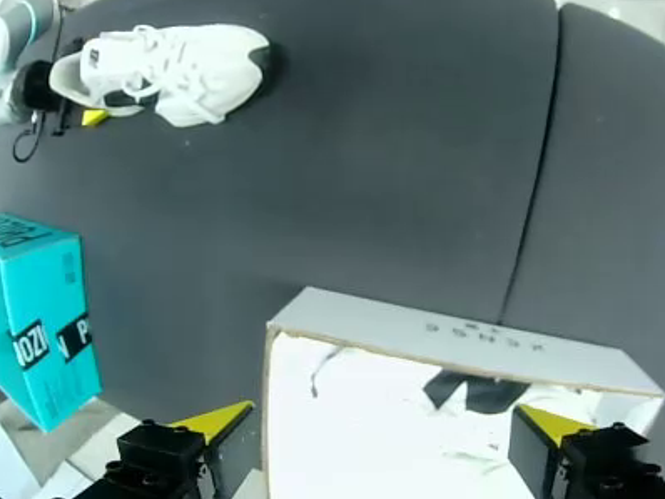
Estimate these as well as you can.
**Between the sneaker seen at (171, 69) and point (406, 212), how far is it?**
approx. 0.275 meters

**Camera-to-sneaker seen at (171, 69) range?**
approx. 0.286 meters

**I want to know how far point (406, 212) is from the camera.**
approx. 0.332 meters

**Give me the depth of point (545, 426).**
approx. 0.081 meters

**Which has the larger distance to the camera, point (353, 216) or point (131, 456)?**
point (353, 216)

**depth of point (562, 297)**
approx. 0.305 meters

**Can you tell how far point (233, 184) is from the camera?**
approx. 0.372 meters

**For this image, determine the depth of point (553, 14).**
approx. 0.255 meters

